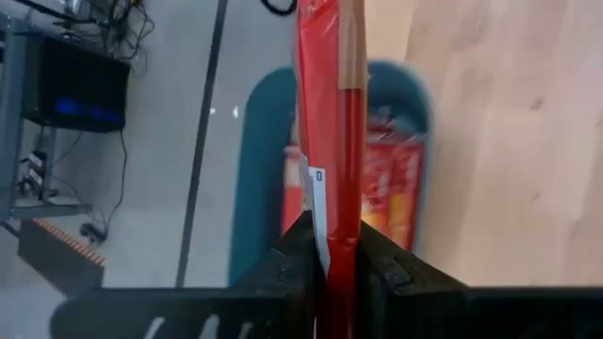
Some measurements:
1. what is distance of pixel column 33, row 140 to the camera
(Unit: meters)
2.555
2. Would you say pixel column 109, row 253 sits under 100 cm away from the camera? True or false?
false
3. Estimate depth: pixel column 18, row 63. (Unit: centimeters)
200.7
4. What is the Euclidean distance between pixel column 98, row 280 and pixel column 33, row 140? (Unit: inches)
52.5
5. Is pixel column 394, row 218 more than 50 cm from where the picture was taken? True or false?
false
